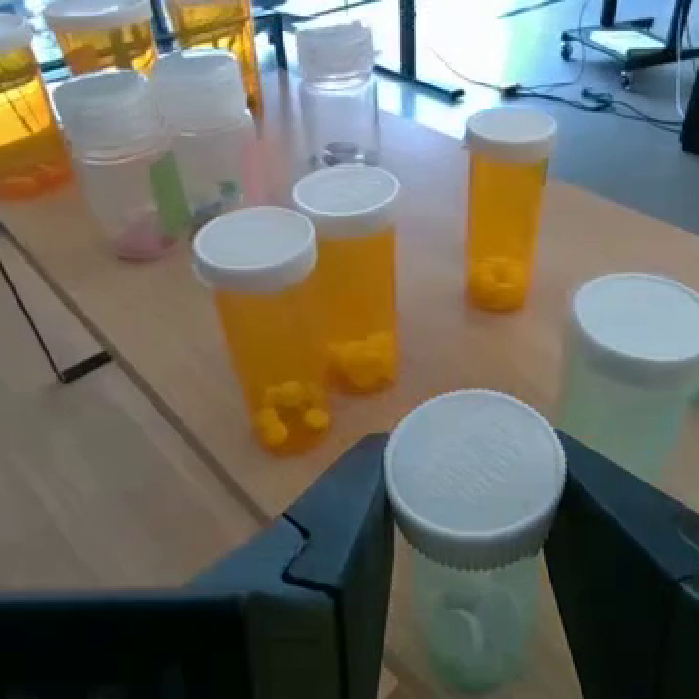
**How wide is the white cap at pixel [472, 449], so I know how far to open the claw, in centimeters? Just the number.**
2.4

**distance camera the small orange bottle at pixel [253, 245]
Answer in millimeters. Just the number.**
133

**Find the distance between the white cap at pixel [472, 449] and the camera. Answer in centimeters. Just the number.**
9.0

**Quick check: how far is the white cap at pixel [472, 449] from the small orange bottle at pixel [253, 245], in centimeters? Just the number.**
7.0

